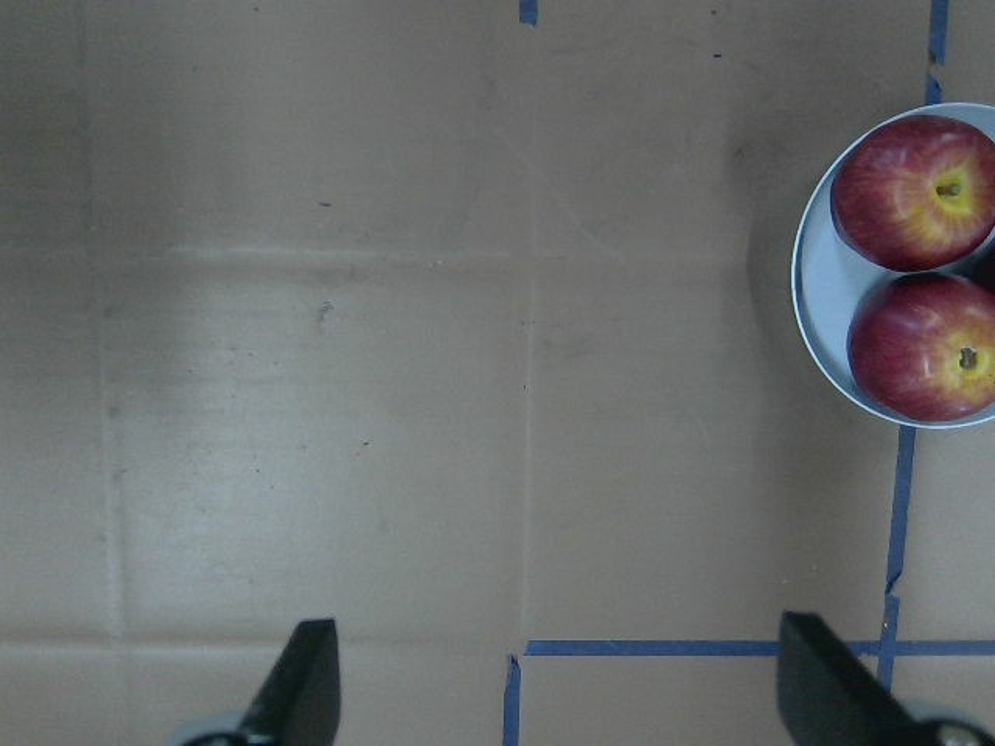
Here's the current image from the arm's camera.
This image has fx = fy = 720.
On the wrist cam picture, the apple at <913, 187> is away from where the fingers aim, vertically, by 12.9 cm up.
In end-effector coordinates, the vertical delta from the gripper's pointing axis to the plate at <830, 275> is 8.8 cm up.
The apple at <913, 187> is positioned to the gripper's right.
The camera is separated from the apple at <913, 187> by 35.1 cm.
The forward distance from the fingertips along the gripper's pointing direction to the plate is 26.9 cm.
